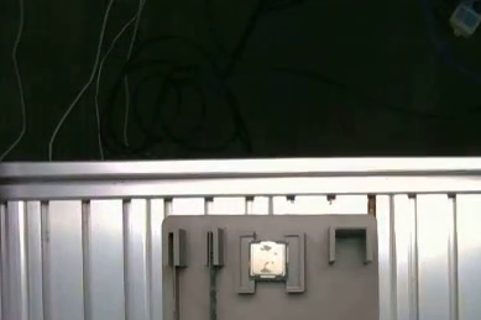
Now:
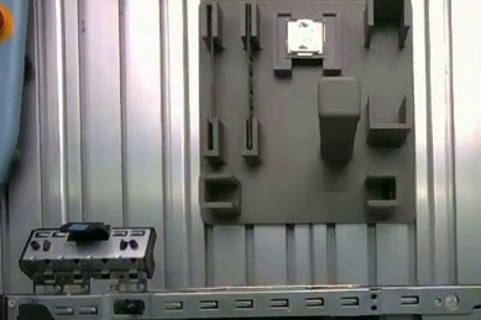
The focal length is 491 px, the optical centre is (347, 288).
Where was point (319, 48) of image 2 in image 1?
[282, 271]
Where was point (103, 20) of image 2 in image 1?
[66, 233]
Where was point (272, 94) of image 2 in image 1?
[236, 312]
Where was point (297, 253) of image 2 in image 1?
out of view
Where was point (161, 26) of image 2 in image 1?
[124, 239]
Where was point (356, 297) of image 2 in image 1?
out of view
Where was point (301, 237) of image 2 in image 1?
out of view
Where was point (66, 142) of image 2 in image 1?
out of view
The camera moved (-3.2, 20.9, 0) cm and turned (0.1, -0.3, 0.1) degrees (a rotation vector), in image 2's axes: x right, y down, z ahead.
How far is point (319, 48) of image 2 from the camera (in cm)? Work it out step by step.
Match in image 1: (282, 271)
Lens distortion: small
With the camera's turn undone = (282, 271) rotated by (-0.1, 0.3, -0.1) degrees = (285, 272)
Parallax in y = 272 - 48 = 224 px
Pixels from centre = 272 - 288 = -16 px
Depth = (focal length · move down - pixels from centre · move ahead) / parallax = (491 · 20.9 - (-16) · 0) / 224 = (10261.9 - 0) / 224 = 10261.9 / 224 = 45.8 cm
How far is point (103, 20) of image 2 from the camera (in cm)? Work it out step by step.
Match in image 1: (66, 233)
Lens distortion: small
With the camera's turn undone = (66, 233) rotated by (-0.1, 0.3, -0.1) degrees = (69, 235)
Parallax in y = 235 - 20 = 215 px
Pixels from centre = 235 - 288 = -53 px
Depth = (focal length · move down - pixels from centre · move ahead) / parallax = (491 · 20.9 - (-53) · 0) / 215 = (10261.9 - 0) / 215 = 10261.9 / 215 = 47.7 cm
